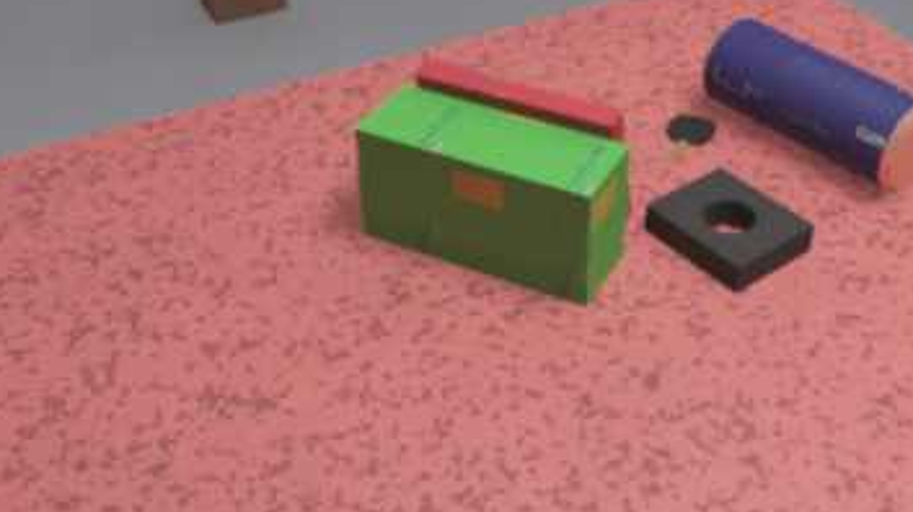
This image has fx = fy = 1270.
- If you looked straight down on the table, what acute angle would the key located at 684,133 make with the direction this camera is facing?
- 29°
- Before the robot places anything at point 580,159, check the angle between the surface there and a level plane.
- 0°
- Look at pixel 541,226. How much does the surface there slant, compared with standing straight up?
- 0°
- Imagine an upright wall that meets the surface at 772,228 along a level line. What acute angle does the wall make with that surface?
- 89°
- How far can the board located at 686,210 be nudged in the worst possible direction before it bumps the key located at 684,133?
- 3.5 cm
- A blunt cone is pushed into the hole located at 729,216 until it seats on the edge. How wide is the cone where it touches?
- 2.7 cm
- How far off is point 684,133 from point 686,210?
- 9.5 cm
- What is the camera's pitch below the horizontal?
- 39°
